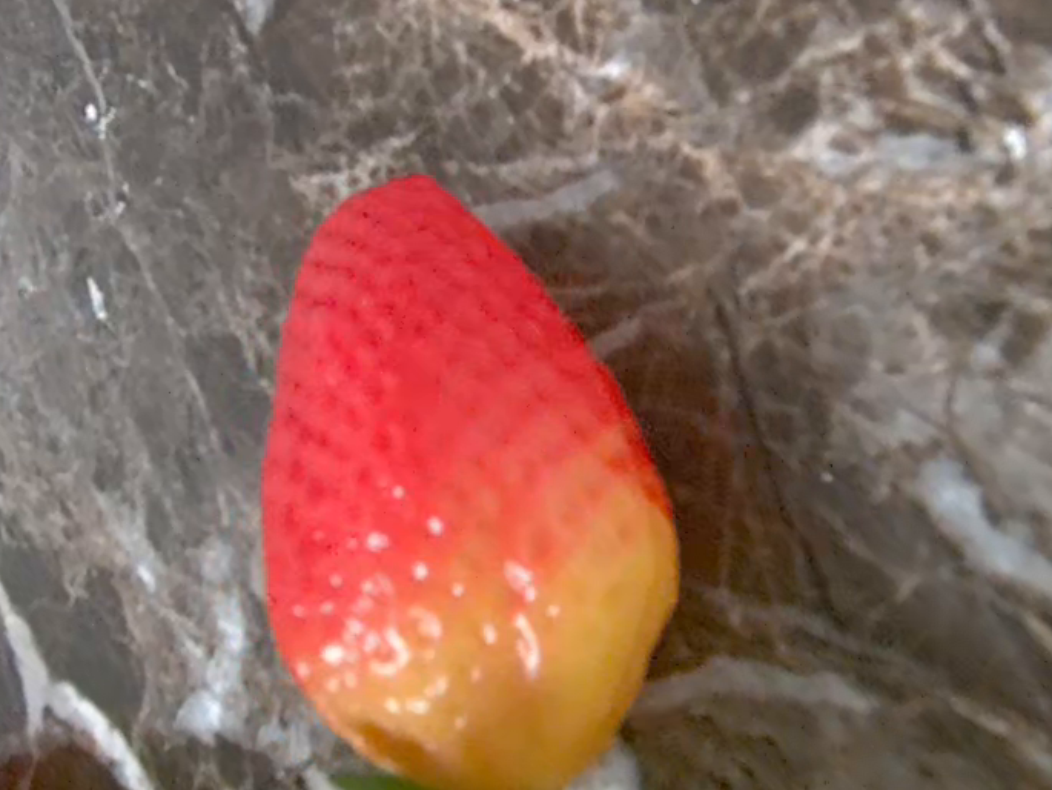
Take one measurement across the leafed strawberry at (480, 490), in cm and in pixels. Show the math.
True size ~ 3.9 cm
Edge pixels: (261, 490), (665, 490)
Size in the image = 665 - 261 = 404 px
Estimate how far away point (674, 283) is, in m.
0.11
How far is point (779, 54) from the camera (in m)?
0.10
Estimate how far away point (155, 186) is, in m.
0.15
